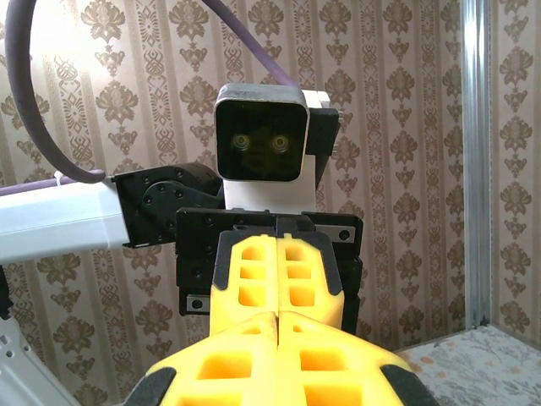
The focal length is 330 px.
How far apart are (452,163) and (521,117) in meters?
0.156

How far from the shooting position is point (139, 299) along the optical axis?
0.620m

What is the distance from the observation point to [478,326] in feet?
2.550

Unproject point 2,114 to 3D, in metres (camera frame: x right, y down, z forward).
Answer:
(-0.438, -0.142, 0.528)

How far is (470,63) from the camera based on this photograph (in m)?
0.718

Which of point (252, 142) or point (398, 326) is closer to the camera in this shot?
point (252, 142)

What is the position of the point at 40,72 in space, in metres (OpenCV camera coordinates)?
(-0.381, -0.213, 0.533)

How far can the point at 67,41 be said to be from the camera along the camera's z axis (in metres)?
0.537

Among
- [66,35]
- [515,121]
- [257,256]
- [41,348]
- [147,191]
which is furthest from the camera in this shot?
[515,121]

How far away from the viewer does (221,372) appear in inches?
2.87

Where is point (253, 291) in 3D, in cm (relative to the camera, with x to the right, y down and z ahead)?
(-0.7, 3.2, 11.9)

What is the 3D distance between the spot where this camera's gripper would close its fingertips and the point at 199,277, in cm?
9.2

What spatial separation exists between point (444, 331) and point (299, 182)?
0.828m

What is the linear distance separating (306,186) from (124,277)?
0.537 metres

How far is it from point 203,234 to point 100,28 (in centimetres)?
54.9

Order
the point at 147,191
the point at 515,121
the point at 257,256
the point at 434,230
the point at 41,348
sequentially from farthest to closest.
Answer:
the point at 434,230 > the point at 515,121 > the point at 41,348 > the point at 147,191 > the point at 257,256

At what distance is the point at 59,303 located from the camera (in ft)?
1.923

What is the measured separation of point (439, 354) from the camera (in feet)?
2.206

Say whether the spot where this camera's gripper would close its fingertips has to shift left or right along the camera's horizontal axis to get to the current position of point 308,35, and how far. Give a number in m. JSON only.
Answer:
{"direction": "right", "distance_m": 0.067}

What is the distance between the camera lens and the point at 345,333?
0.251 feet

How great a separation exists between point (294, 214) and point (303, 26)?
0.570 meters

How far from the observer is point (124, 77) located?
566 mm

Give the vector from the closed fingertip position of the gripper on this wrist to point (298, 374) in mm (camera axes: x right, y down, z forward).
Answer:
(4, -3, -32)

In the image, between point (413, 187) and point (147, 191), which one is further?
point (413, 187)

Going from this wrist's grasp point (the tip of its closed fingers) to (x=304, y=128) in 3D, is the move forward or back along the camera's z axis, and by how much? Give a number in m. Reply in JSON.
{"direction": "forward", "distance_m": 0.061}

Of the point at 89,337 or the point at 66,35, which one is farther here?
the point at 89,337

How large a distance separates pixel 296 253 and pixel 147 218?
138 millimetres
